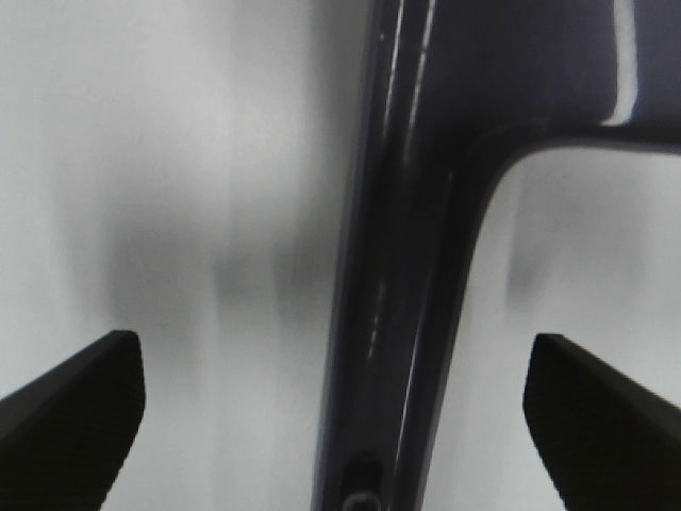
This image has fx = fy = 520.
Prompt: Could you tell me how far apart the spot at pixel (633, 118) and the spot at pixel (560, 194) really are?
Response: Just about 25 millimetres.

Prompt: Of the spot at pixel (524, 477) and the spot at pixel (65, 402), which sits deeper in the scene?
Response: The spot at pixel (524, 477) is more distant.

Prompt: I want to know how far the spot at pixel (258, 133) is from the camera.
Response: Looks like 136 millimetres.

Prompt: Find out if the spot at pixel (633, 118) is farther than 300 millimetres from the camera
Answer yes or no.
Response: No

